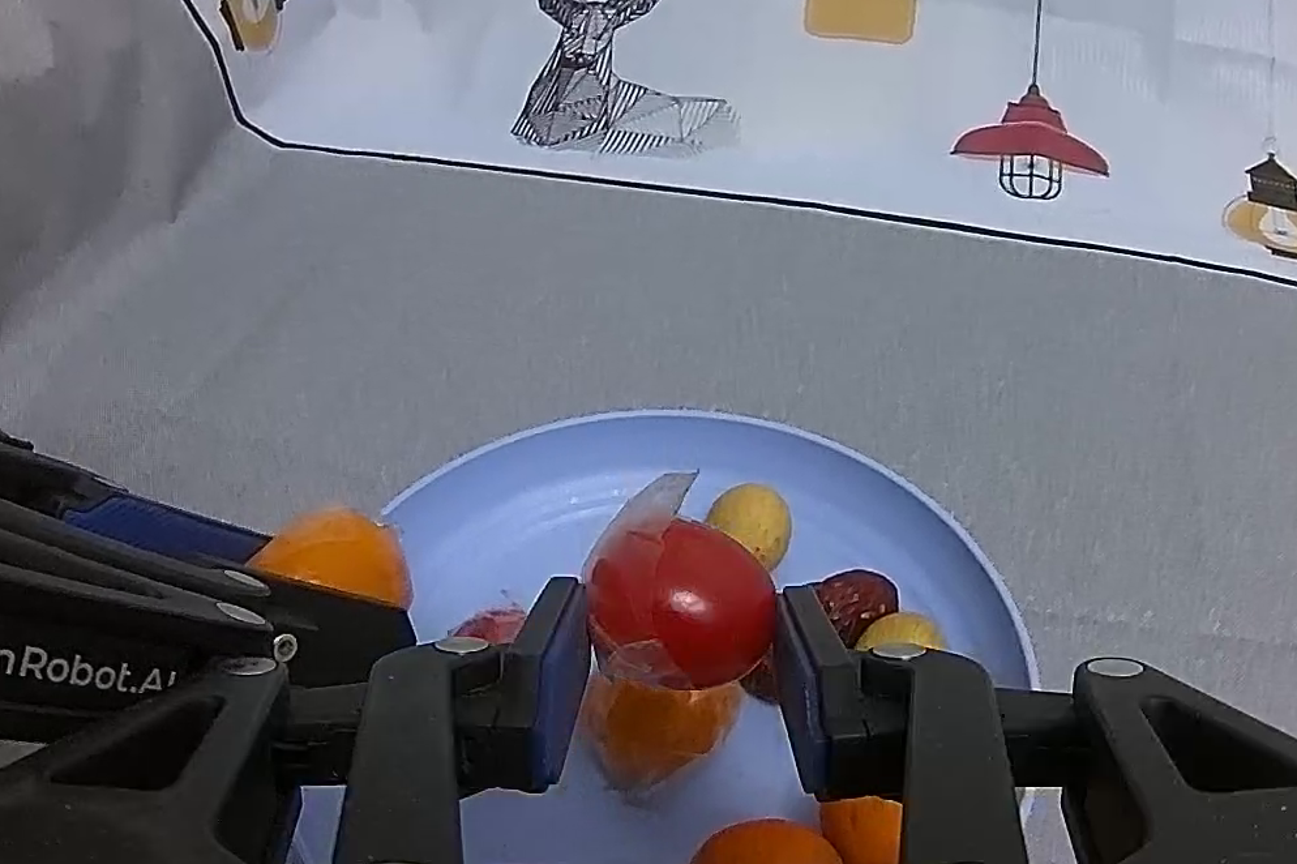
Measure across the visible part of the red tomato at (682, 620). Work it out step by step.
Real size ≈ 2.6 cm
Opposite edges: (682, 518), (682, 687)
Size in the image = 687 − 518 = 169 px
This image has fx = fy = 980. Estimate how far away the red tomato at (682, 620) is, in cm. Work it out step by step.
Depth = focal length × real size / size in the image = 980 × 2.6 / 169 = 15.1 cm
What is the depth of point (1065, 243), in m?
0.425
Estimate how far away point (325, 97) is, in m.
0.540
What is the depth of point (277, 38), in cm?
51.9
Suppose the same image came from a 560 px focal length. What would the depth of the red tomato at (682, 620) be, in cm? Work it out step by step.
Depth = focal length × real size / size in the image = 560 × 2.6 / 169 = 8.6 cm
